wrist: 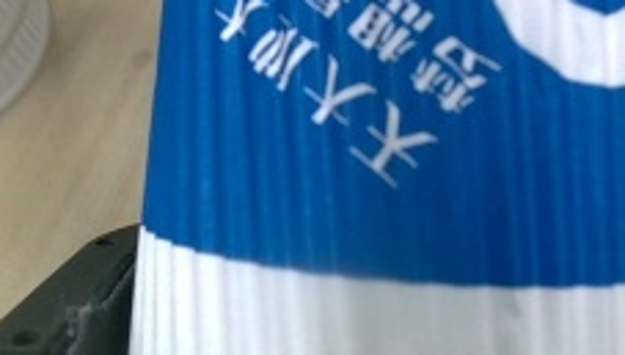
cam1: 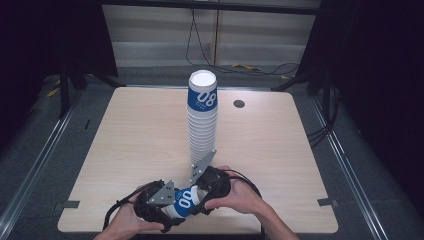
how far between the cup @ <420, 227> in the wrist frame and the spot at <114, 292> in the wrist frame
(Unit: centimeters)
4.3 cm

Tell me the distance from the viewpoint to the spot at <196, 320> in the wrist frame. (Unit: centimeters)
6.0 cm

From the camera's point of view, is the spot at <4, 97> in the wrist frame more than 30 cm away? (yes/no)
no

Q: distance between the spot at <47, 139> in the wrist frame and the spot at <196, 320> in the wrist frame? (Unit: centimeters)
13.6 cm

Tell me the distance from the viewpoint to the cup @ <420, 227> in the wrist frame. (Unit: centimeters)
5.1 cm

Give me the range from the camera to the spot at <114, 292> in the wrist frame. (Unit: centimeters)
7.6 cm

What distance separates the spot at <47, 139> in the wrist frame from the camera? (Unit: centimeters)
17.7 cm

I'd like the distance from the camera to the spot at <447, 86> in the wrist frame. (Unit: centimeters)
4.9 cm

